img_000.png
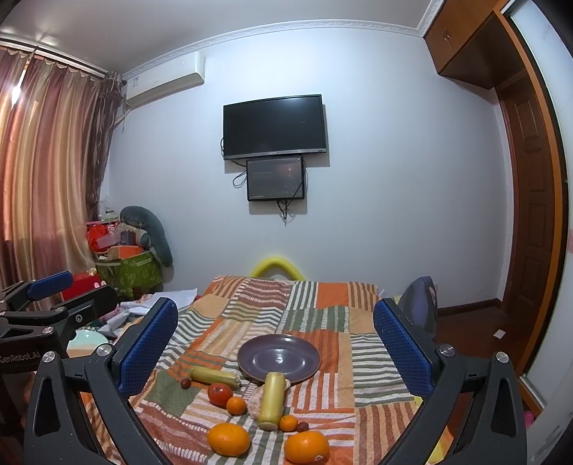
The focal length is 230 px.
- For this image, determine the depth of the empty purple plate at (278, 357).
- Around 0.50 m.
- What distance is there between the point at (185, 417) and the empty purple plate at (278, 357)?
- Around 0.27 m.
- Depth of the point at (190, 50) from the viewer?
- Around 1.51 m.
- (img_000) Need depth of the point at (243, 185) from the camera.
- Around 1.64 m.
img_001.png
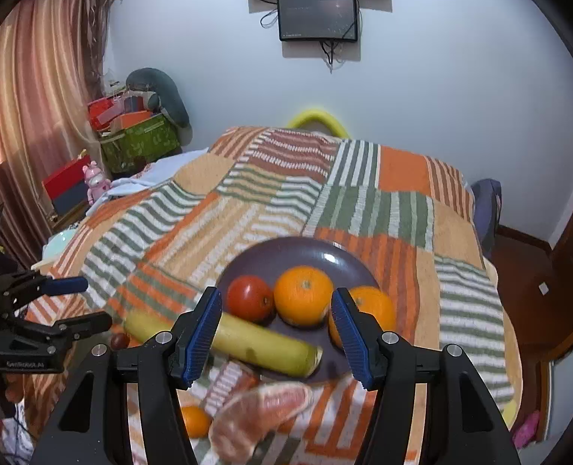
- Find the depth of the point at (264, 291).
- Around 0.22 m.
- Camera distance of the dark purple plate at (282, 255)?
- Around 0.30 m.
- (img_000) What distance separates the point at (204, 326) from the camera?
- Around 0.63 m.
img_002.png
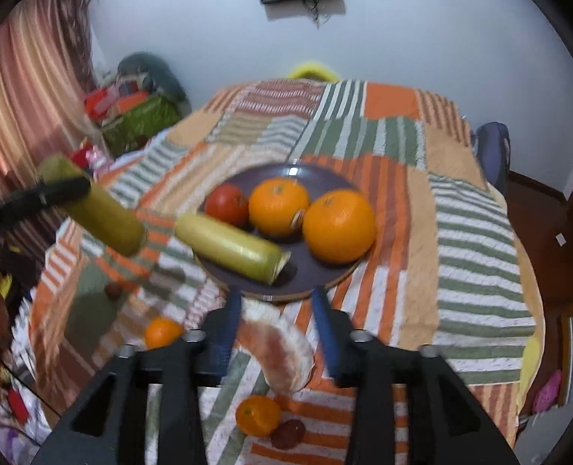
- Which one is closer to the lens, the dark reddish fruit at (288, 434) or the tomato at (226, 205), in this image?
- The dark reddish fruit.
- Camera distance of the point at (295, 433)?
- Around 0.12 m.
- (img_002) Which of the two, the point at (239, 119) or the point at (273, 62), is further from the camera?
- The point at (273, 62).
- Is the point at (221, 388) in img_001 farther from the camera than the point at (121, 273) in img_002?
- Nope.
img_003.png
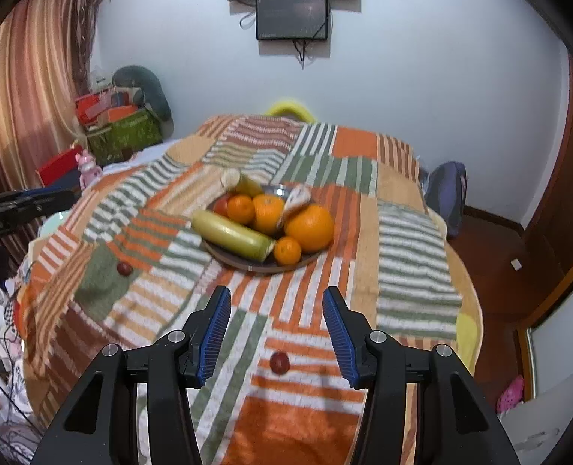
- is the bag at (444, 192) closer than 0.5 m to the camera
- Nope.
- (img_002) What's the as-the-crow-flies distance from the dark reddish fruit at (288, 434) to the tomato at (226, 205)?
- Around 0.21 m.
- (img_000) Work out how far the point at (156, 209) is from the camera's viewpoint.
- Around 1.75 m.
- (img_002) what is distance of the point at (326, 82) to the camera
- Around 0.52 m.
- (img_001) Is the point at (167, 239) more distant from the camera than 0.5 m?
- Nope.
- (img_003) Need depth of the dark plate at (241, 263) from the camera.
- Around 0.28 m.
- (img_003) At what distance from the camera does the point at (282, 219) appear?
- Around 0.31 m.
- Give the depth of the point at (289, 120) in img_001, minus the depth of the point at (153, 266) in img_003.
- 0.96 m.
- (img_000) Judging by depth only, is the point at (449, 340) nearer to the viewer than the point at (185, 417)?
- Nope.
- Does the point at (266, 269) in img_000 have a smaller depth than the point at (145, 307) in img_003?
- Nope.
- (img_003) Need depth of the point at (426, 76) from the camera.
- Around 0.91 m.
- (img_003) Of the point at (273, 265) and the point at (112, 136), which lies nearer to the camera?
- The point at (273, 265).
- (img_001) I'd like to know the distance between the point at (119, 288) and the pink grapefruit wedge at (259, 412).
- Around 0.25 m.
